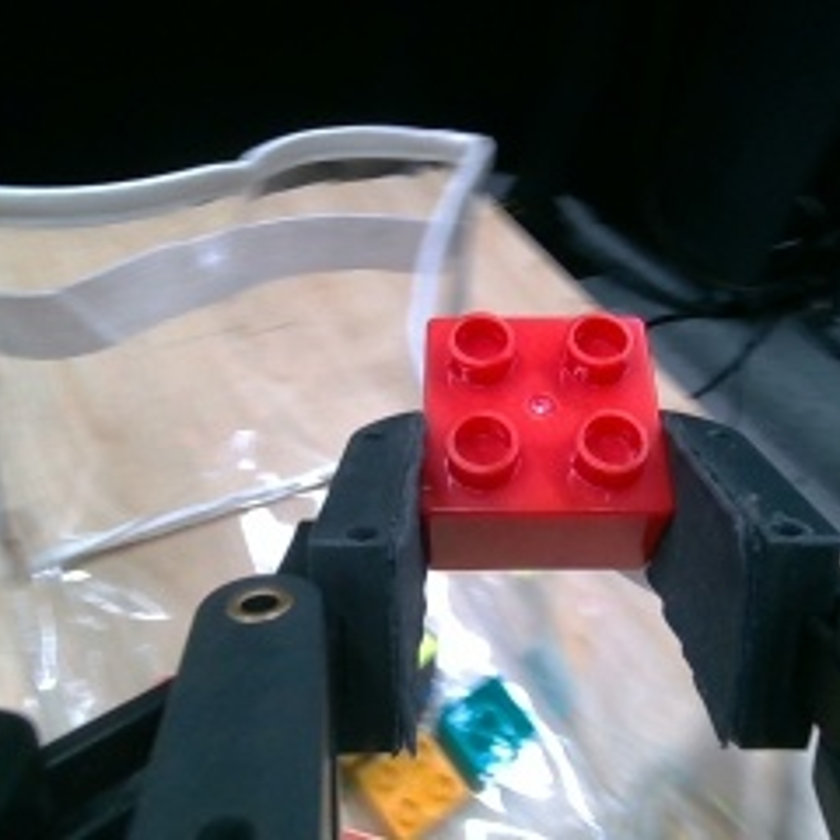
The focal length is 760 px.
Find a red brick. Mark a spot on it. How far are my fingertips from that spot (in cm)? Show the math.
Where the fingertips would meet: at (538, 464), depth ≈ 11.2 cm
Red brick: at (540, 442), depth ≈ 9.7 cm
Ahead = object depth − fingertip depth = 9.7 − 11.2 = -1.5 cm
Right of the fingertips ≈ -0.1 cm
Down from the fingertips ≈ -0.4 cm
Distance = √(ahead² + right² + down²) = √((-1.5)² + (-0.1)² + (-0.4)²) = 1.6 cm
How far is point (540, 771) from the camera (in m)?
0.325
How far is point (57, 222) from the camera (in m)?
0.196
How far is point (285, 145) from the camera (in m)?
0.247
